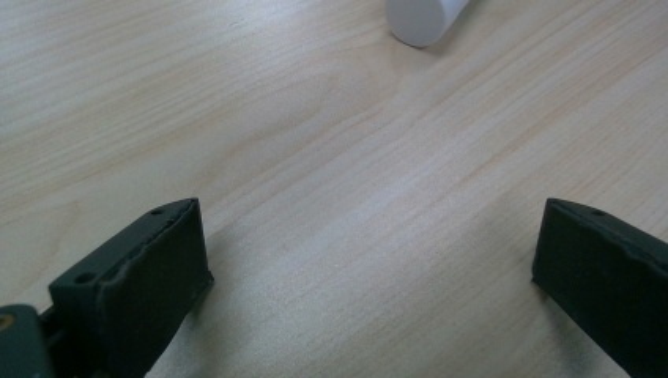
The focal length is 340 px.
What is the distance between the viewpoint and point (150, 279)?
0.214 ft

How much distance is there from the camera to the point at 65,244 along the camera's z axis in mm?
105

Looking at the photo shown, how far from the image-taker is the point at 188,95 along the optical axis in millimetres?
131

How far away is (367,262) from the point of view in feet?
0.335

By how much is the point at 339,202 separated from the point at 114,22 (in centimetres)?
13.2

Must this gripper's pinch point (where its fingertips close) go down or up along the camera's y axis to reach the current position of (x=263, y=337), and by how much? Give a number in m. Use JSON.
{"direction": "down", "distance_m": 0.033}

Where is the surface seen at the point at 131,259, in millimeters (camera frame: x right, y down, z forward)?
(-37, 13, 62)

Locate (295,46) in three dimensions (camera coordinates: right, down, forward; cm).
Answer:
(-1.6, -6.0, 14.2)

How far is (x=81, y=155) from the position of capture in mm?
119

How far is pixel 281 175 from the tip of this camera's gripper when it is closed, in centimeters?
3.0

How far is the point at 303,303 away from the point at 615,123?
12.8 cm

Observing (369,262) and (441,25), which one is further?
(441,25)

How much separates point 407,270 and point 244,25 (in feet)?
0.400

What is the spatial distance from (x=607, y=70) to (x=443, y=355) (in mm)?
130

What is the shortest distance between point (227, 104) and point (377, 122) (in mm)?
56

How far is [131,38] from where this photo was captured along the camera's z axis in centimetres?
14.5

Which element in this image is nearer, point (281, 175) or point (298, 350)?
point (298, 350)

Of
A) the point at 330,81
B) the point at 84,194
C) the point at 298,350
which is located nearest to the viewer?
the point at 298,350

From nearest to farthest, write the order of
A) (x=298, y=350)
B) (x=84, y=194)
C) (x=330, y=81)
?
1. (x=298, y=350)
2. (x=84, y=194)
3. (x=330, y=81)

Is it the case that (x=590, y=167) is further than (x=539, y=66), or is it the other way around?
(x=539, y=66)

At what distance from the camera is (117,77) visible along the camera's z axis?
0.135 metres

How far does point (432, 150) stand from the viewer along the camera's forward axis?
119mm

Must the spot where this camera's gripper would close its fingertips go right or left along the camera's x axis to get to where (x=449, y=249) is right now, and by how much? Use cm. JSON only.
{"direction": "right", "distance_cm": 2.5}

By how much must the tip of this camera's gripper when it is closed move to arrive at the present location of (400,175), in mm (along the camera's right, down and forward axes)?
(13, -12, 1)

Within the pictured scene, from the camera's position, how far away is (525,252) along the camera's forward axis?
103 millimetres

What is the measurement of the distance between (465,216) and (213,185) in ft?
0.271

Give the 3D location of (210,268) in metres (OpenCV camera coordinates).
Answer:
(-0.037, 0.024, 0.102)
